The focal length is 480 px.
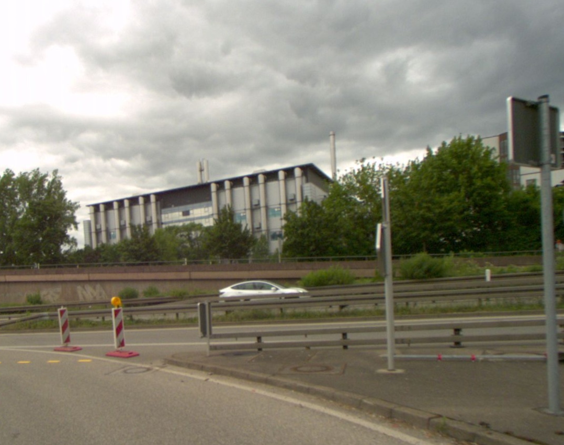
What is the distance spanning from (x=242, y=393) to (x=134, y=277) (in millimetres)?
35955

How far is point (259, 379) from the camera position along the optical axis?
784 cm

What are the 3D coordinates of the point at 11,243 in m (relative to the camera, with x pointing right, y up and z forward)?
(-36.95, -1.93, 59.22)

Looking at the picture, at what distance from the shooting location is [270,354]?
37.2ft

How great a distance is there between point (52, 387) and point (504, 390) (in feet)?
24.3

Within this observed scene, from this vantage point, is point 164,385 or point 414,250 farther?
point 414,250

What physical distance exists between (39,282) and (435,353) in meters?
42.0

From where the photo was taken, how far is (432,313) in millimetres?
16388

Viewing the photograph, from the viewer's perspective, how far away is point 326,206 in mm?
51893

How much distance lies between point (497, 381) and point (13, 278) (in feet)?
153

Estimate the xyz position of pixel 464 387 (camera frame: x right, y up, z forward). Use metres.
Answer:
(2.31, -2.24, 6.99)

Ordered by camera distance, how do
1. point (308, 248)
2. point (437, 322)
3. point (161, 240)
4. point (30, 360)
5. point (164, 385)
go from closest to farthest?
point (164, 385) → point (30, 360) → point (437, 322) → point (308, 248) → point (161, 240)

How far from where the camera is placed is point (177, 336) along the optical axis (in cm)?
1537

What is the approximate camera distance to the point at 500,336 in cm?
1286

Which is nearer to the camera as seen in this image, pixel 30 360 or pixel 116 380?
pixel 116 380

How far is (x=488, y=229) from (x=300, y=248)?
17.5 meters

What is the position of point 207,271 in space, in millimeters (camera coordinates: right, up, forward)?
(-6346, -3962, 40064)

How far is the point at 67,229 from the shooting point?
56283 mm

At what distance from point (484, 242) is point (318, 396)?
2008 inches

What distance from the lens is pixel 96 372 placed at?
382 inches

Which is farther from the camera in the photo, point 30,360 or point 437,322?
point 437,322

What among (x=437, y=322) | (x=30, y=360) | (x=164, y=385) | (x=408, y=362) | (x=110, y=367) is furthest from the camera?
(x=437, y=322)

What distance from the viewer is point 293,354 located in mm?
11215
